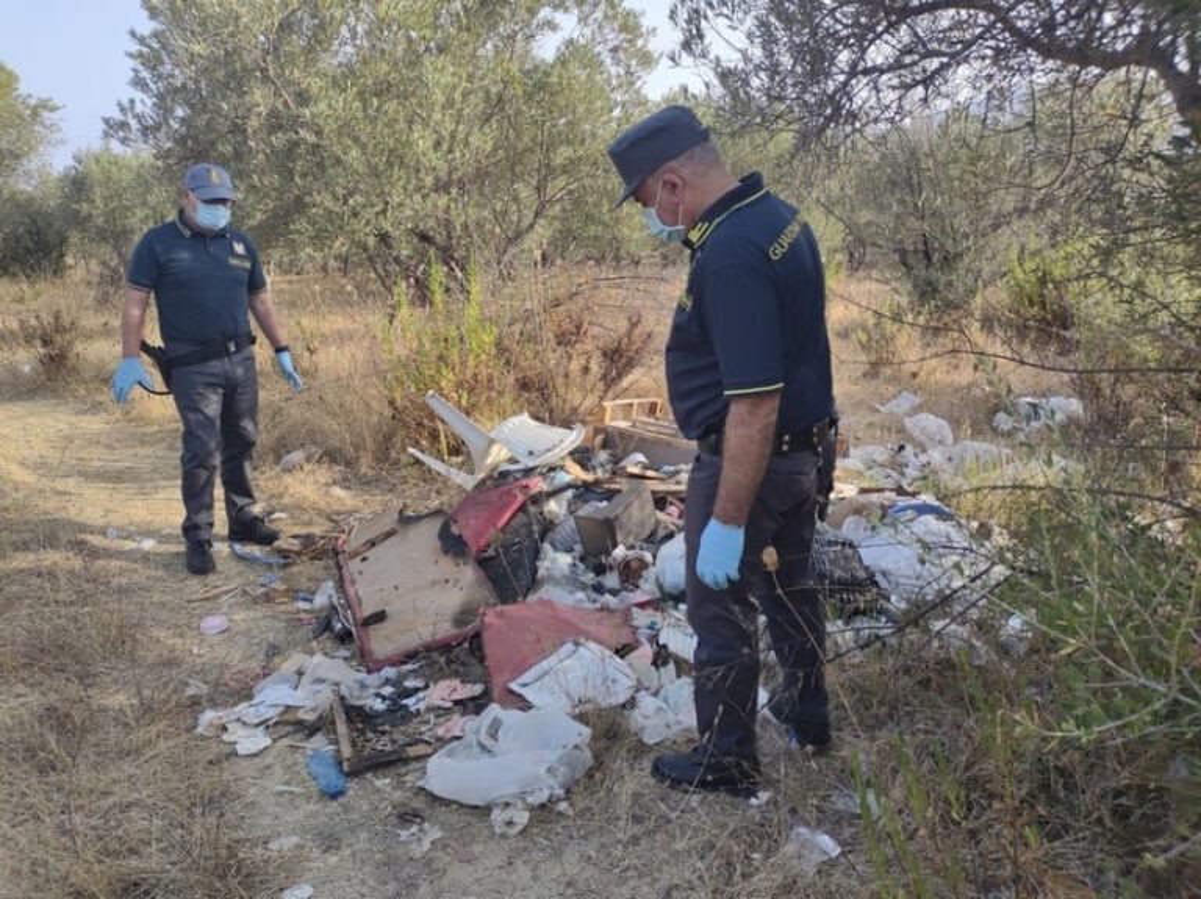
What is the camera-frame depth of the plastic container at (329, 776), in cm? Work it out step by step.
Edge pixels: (314, 749), (337, 798)
Actual span parallel to the image plane: about 17.9 cm
Apparent span = sqrt((337 - 314)^2 + (798 - 749)^2) = 54 px
Focal length: about 890 px
Distance from the camera = focal length * actual span / apparent span = 890 * 17.9 / 54 = 295.0 cm
